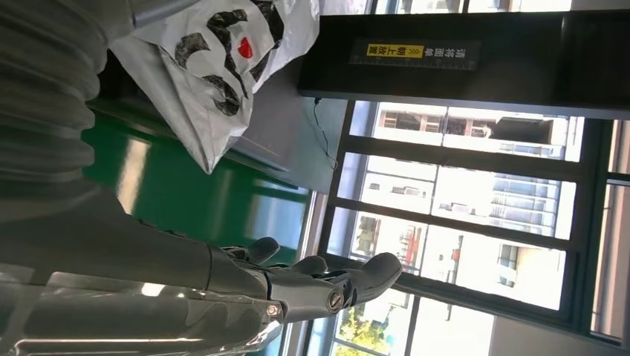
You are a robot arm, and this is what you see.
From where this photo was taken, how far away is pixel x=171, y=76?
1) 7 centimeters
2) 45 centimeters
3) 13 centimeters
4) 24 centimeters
4
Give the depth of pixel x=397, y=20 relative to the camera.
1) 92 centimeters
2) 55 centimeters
2
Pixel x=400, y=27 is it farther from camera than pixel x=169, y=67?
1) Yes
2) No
1
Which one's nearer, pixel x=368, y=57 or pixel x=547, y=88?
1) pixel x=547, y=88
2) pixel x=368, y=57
1
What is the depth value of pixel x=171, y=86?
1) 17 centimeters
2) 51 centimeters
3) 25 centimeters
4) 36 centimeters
3
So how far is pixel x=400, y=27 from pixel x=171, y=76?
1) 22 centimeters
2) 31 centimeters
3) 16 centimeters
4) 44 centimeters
4
